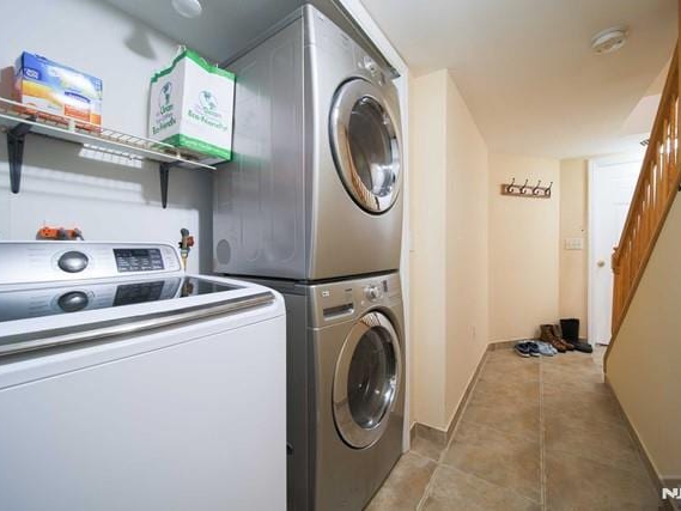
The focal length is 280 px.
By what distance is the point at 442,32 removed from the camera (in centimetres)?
138

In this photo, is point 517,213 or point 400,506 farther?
point 517,213

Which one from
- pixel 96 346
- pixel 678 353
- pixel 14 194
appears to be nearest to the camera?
pixel 96 346

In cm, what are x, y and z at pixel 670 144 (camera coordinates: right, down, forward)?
(182, -61, 148)

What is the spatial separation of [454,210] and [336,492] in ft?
5.31

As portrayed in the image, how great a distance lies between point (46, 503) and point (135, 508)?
0.14 metres

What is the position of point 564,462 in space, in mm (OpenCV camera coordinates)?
(1208, 1114, 1470)

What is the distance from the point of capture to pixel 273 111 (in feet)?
3.48

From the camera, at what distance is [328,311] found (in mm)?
988

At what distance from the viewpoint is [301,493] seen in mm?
967

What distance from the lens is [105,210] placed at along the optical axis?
1.12 meters

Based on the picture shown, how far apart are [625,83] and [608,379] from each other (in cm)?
222

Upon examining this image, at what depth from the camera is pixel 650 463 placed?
1350mm

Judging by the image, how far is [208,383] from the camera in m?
0.60

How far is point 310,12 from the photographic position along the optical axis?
3.15 ft

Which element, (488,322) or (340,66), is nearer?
(340,66)

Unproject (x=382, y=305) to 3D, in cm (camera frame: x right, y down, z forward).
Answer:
(19, 22, 125)

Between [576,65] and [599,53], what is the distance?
116mm

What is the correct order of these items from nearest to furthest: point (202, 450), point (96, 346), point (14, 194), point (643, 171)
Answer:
point (96, 346)
point (202, 450)
point (14, 194)
point (643, 171)

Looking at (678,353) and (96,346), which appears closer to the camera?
(96,346)

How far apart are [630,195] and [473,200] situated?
2371 millimetres

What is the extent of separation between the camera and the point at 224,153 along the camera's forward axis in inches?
46.2

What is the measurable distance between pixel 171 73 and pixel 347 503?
1.76 metres
